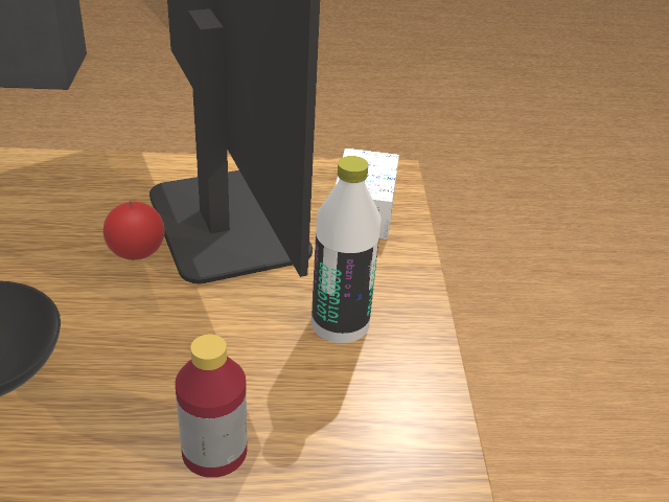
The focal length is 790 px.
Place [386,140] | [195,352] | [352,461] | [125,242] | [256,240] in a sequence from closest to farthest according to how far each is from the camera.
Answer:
[195,352]
[352,461]
[125,242]
[256,240]
[386,140]

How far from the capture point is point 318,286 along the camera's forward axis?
0.85 m

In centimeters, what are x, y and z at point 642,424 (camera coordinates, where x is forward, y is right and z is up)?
(169.6, 65.9, -37.0)

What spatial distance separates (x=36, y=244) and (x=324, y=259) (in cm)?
39.9

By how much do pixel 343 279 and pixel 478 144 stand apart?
74.40 inches

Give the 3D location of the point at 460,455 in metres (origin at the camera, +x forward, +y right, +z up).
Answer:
(0.764, 0.122, -0.197)

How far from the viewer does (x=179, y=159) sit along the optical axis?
1163mm

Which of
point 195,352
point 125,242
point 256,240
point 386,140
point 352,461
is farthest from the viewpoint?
point 386,140

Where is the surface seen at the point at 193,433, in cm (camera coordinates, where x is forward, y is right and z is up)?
(69.5, -12.3, -16.0)

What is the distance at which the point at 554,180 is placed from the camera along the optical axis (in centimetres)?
246.3

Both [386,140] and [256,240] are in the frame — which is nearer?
[256,240]

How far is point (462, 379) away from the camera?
84.5 centimetres

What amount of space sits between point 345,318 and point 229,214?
0.879 ft

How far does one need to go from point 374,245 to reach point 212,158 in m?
0.25

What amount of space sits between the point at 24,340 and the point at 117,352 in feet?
0.33

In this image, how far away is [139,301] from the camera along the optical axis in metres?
0.91

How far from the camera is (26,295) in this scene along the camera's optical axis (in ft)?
2.80

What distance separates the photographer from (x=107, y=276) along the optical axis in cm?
94.5

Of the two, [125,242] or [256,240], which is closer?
[125,242]

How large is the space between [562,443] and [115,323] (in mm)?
1092

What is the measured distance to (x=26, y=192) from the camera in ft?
3.52

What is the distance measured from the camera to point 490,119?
2759mm

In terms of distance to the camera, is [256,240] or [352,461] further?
[256,240]
